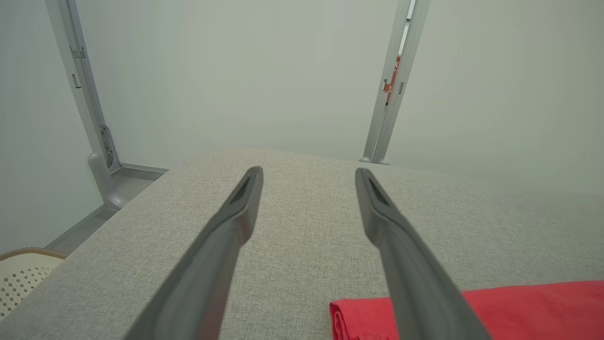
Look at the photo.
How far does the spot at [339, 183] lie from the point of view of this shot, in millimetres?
398 millimetres
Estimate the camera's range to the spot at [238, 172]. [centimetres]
41.3 centimetres
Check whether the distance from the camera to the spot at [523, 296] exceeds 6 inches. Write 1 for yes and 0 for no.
1
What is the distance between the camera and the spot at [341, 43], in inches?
25.9 inches
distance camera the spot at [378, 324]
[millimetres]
194 millimetres
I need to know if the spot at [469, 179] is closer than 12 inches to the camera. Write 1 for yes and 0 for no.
0
